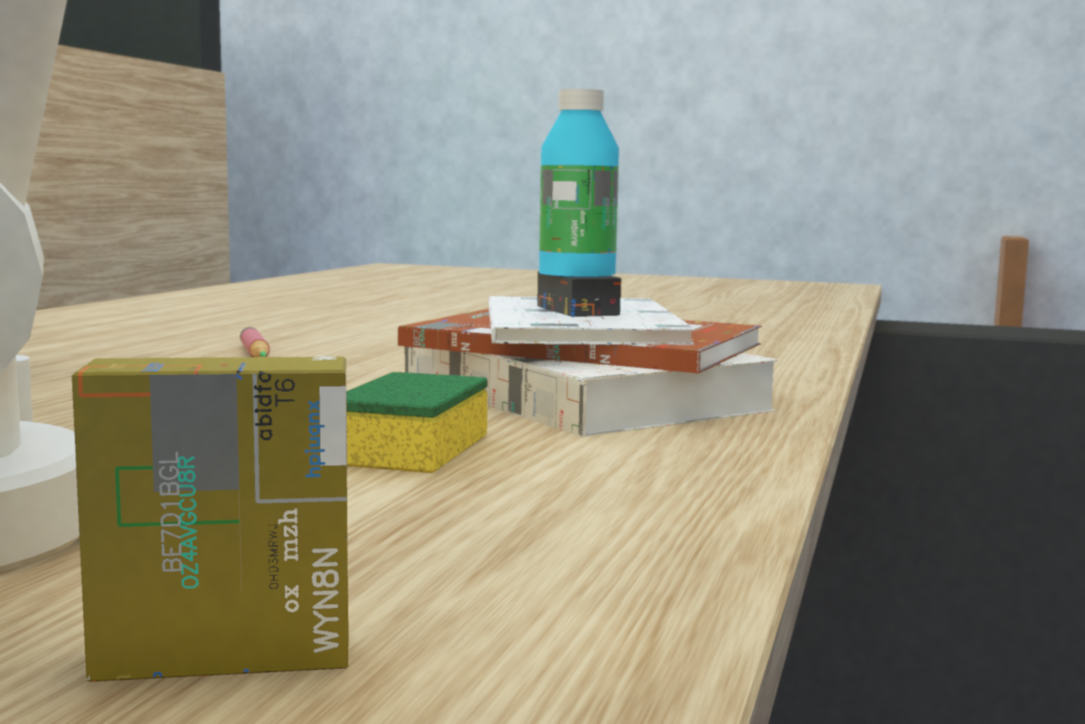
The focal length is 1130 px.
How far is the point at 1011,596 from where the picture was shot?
1.53 m

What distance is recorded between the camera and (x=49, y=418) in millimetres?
668

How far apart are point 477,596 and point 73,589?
14.1 cm

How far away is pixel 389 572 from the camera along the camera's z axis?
1.365ft

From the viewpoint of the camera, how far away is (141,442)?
0.31 m

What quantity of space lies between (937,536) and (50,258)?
1313mm

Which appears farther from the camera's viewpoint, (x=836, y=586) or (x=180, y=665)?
(x=836, y=586)

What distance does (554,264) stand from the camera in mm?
744

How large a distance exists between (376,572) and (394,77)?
2839mm

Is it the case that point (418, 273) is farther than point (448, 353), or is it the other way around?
point (418, 273)

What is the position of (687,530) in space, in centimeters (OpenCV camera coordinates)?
(6.1, 7.1, 47.4)

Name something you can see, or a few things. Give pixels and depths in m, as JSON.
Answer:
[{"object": "book", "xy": [594, 330], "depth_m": 0.682}, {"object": "box", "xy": [212, 515], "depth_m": 0.319}]

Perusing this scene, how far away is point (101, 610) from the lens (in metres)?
0.32

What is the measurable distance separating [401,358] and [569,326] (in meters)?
0.27

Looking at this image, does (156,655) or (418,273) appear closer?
(156,655)

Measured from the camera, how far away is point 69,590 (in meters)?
0.39

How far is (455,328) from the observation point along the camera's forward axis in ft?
2.44

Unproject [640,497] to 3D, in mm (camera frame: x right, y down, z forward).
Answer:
(45, 63, 523)
